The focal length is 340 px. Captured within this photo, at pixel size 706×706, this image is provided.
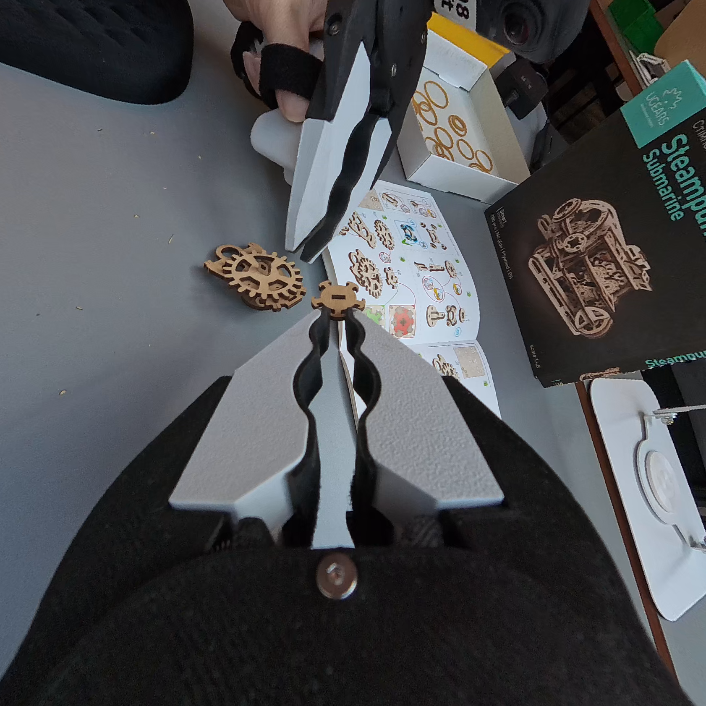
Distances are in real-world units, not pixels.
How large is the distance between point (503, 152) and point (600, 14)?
182.7 cm

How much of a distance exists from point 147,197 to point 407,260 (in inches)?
7.07

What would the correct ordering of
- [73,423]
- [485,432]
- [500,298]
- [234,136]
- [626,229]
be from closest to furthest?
[485,432] < [73,423] < [234,136] < [626,229] < [500,298]

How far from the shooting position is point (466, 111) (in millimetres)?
420

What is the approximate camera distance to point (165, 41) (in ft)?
0.646

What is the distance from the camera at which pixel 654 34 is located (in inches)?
60.18

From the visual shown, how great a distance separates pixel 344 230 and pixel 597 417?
328 millimetres

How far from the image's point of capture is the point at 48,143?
6.49 inches

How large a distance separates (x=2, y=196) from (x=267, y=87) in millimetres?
137

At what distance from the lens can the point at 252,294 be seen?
0.179 m

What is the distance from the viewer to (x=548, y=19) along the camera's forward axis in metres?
0.151

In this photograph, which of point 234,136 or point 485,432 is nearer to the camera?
point 485,432

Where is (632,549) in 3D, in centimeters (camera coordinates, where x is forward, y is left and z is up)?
(33.9, -26.5, -18.5)

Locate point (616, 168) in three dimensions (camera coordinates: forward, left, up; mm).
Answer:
(268, -208, 147)

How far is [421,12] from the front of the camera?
18.4 centimetres

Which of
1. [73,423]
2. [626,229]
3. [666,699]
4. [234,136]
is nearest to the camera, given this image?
[666,699]

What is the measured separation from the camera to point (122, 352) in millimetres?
159

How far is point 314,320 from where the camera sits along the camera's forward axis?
0.120 metres

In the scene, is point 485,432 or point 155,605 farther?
point 485,432

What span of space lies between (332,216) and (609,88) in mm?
2171

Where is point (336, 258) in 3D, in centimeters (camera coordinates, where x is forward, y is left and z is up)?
(22.7, 1.2, 6.5)

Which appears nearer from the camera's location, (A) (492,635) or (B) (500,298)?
(A) (492,635)

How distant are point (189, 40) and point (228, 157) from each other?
0.260ft
